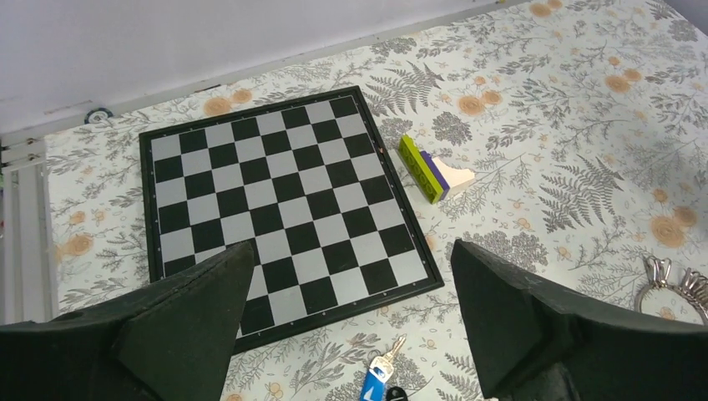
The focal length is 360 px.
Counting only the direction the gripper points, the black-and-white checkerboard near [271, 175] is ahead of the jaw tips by 10 inches.
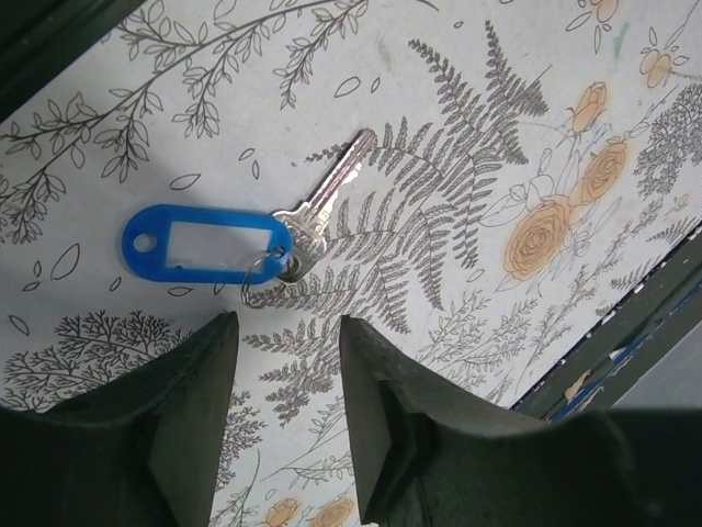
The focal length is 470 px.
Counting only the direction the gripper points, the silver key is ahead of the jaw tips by 1 inch.
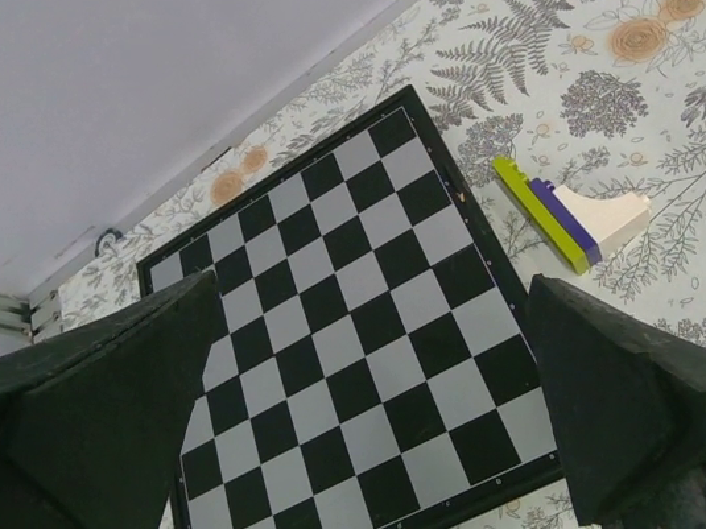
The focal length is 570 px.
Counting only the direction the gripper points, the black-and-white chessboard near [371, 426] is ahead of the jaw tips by 2 inches.
